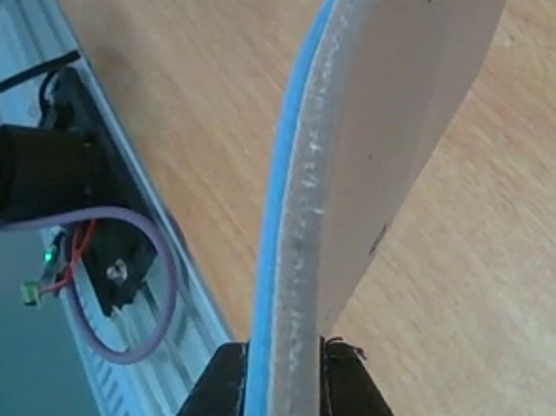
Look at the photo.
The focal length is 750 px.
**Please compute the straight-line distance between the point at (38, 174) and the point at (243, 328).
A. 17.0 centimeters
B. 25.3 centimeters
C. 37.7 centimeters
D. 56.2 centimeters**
A. 17.0 centimeters

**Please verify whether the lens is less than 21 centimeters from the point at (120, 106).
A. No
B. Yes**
A. No

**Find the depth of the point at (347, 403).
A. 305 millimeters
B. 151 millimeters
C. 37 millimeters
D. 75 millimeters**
D. 75 millimeters

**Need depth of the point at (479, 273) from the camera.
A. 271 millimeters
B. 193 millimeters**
A. 271 millimeters

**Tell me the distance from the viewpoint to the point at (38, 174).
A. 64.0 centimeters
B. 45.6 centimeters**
B. 45.6 centimeters

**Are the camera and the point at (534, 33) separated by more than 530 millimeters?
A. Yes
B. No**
B. No

